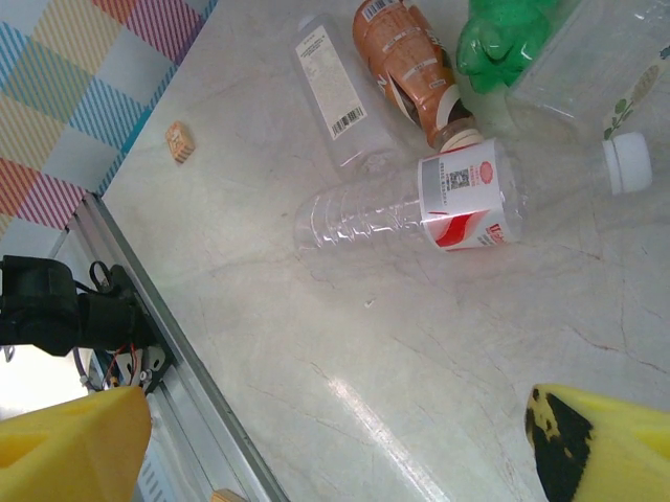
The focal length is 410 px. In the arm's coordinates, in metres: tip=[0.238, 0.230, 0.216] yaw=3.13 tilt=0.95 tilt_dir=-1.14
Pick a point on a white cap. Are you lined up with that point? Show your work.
White cap: pixel (626, 154)
Going straight down, the gripper lands at: (508, 407)
Error right in the image ≈ 0.089 m
Error up in the image ≈ 0.124 m
Image right, in the arm's axes = (cos(yaw), sin(yaw)) = (cos(3.13), sin(3.13)) = (-1.000, 0.012)
Image up, in the arm's axes = (-sin(yaw), cos(yaw)) = (-0.012, -1.000)
Move = error right × image right + error up × image up = 0.089 × (-1.000, 0.012) + 0.124 × (-0.012, -1.000) = (-0.090, -0.123) m
Goal = tip + move = (0.238, 0.230) + (-0.090, -0.123) = (0.148, 0.107) m
Distance to move = √((-0.090)² + (-0.123)²) = 0.152 m
Lined up (within 0.02 m)? 0.152 ≥ 0.02, so no
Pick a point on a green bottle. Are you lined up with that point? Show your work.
Green bottle: pixel (506, 31)
Going straight down, the gripper lands at: (508, 407)
Error right in the image ≈ 0.046 m
Error up in the image ≈ 0.232 m
Image right, in the arm's axes = (cos(yaw), sin(yaw)) = (cos(3.13), sin(3.13)) = (-1.000, 0.012)
Image up, in the arm's axes = (-sin(yaw), cos(yaw)) = (-0.012, -1.000)
Move = error right × image right + error up × image up = 0.046 × (-1.000, 0.012) + 0.232 × (-0.012, -1.000) = (-0.049, -0.231) m
Goal = tip + move = (0.238, 0.230) + (-0.049, -0.231) = (0.189, -0.001) m
Distance to move = √((-0.049)² + (-0.231)²) = 0.236 m
Lined up (within 0.02 m)? 0.236 ≥ 0.02, so no
